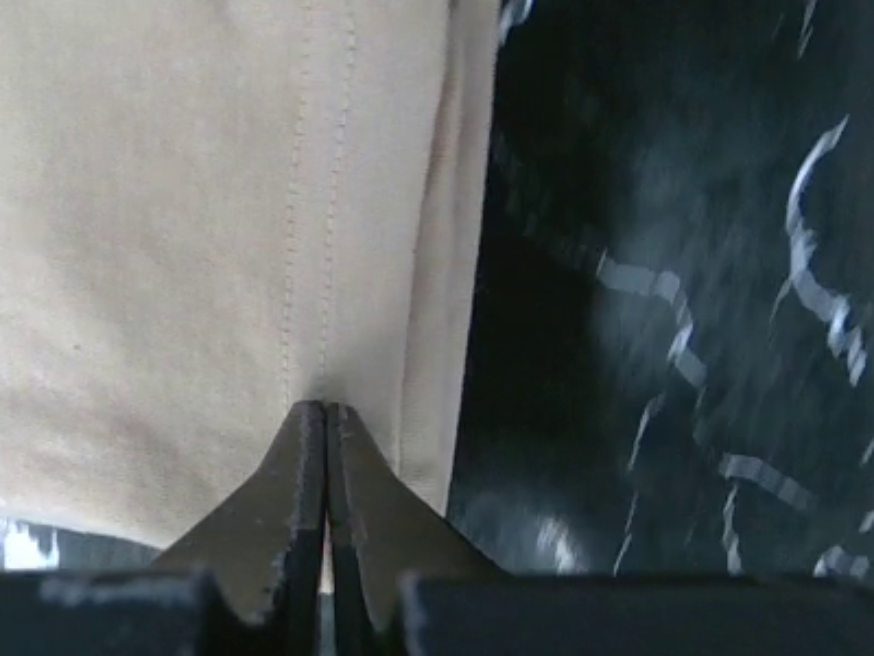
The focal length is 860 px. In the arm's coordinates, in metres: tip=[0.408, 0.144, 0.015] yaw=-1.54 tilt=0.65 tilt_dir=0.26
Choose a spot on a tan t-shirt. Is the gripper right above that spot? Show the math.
Tan t-shirt: at (20, 132)
Spot straight below the gripper: (327, 421)
Error right in the image ≈ -0.051 m
Error up in the image ≈ 0.051 m
Image right, in the arm's axes = (cos(yaw), sin(yaw)) = (cos(-1.54), sin(-1.54)) = (0.031, -1.000)
Image up, in the arm's axes = (-sin(yaw), cos(yaw)) = (1.000, 0.031)
Move = error right × image right + error up × image up = -0.051 × (0.031, -1.000) + 0.051 × (1.000, 0.031) = (0.049, 0.053) m
Target = tip + move = (0.408, 0.144) + (0.049, 0.053) = (0.457, 0.197) m
Length of the move = √(0.049² + 0.053²) = 0.072 m
Lined up (within 0.02 m)? 0.072 ≥ 0.02, so no
